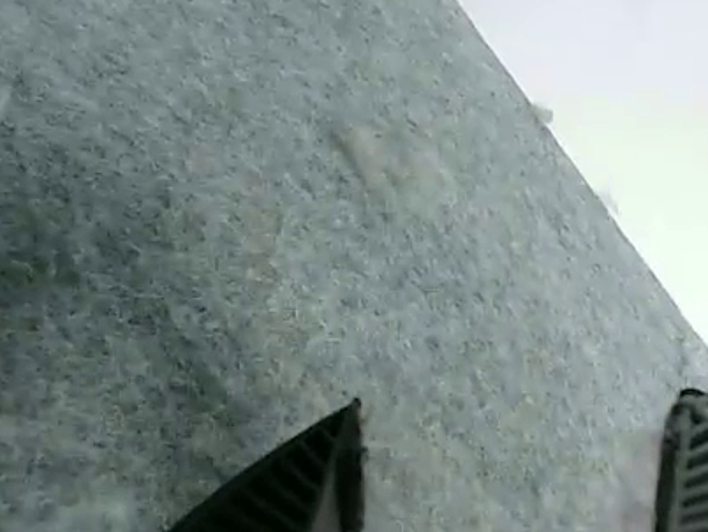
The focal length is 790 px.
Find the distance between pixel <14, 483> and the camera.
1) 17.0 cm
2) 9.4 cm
1) 17.0 cm
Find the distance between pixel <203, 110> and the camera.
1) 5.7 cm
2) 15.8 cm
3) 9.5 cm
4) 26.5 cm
4) 26.5 cm
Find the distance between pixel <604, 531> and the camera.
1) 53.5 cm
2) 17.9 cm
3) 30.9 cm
3) 30.9 cm
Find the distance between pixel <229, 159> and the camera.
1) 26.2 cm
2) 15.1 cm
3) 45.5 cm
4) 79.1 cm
1) 26.2 cm
